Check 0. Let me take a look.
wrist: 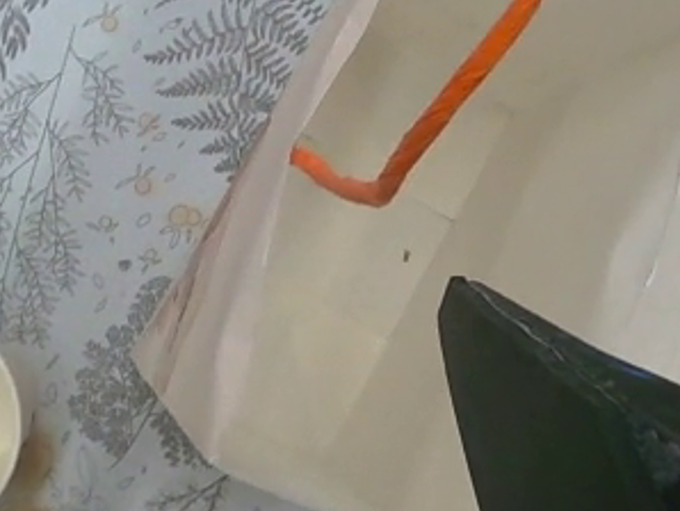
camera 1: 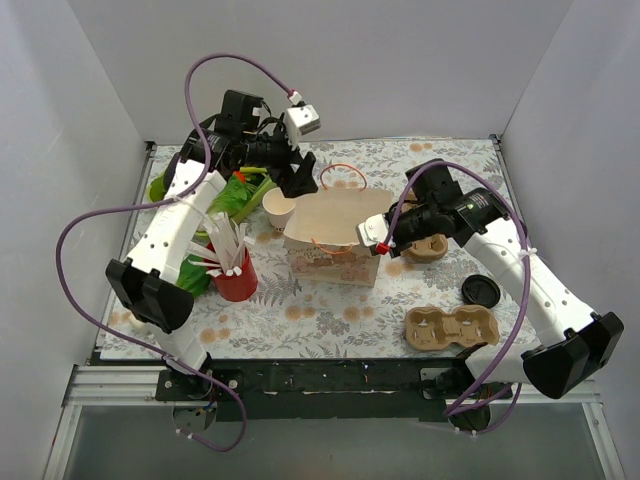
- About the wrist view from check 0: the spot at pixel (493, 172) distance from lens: 17.1 inches
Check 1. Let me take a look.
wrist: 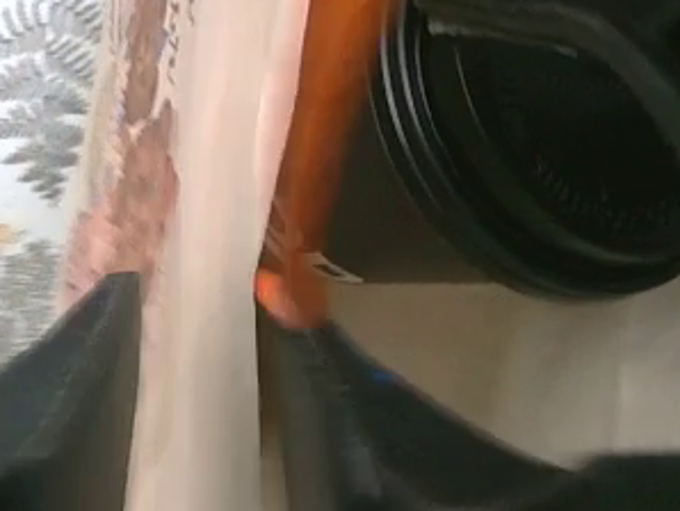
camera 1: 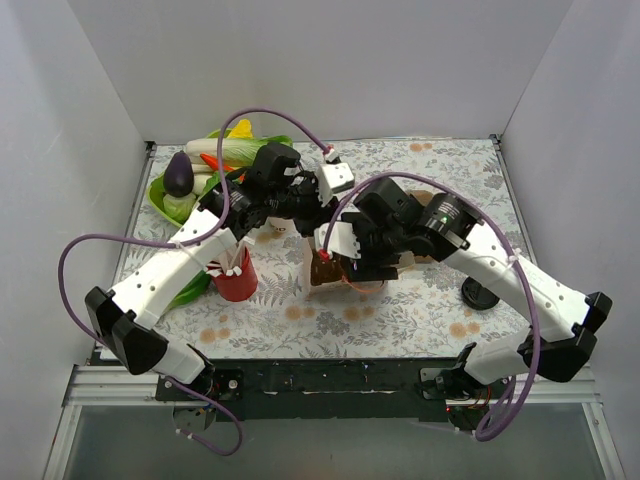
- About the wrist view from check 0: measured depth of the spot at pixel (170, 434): 17.4 inches
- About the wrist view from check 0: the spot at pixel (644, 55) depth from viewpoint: 12.7 inches
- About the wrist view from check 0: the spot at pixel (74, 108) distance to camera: 17.6 inches
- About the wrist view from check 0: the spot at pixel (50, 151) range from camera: 17.4 inches
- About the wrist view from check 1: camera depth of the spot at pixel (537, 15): 4.4 inches
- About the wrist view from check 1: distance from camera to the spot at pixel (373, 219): 8.0 inches
